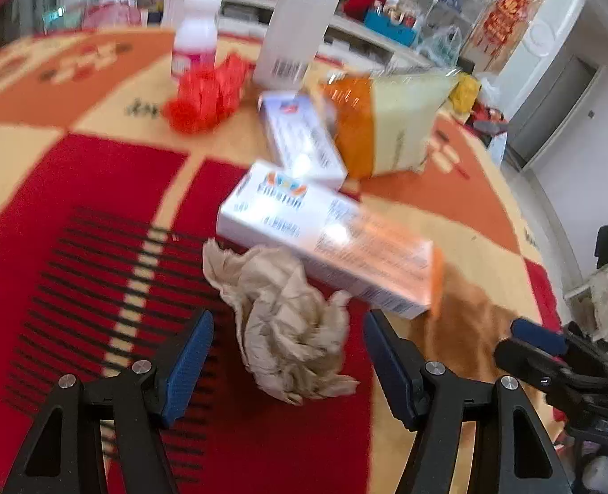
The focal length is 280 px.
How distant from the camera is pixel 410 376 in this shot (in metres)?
0.07

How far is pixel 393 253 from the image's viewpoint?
16.5 centimetres

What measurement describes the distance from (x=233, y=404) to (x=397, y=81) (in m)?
0.22

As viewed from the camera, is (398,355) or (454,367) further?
(454,367)

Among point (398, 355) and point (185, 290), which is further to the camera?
point (185, 290)

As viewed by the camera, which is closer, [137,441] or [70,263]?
[137,441]

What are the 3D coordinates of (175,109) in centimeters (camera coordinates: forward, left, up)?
(16.4, 9.1, 10.0)

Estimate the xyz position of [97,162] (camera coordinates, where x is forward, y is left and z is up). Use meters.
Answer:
(0.155, 0.153, 0.064)

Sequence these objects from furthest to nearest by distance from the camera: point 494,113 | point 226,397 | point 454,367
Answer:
point 494,113
point 454,367
point 226,397

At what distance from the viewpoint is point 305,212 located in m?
0.16

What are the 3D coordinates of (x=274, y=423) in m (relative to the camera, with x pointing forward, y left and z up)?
(0.111, 0.013, -0.084)

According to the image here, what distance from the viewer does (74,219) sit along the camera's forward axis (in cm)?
12.8

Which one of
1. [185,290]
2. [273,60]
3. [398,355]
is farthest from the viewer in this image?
[273,60]

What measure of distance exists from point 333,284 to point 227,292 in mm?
63

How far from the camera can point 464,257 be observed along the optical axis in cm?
22.5

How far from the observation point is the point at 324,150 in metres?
0.20

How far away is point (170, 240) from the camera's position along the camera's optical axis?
0.479ft

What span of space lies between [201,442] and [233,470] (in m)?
0.02

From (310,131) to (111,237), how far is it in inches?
6.59

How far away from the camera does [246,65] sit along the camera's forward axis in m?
0.23

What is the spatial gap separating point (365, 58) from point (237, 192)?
1.70 metres

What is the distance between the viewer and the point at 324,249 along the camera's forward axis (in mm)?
150

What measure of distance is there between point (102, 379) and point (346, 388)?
0.10 metres
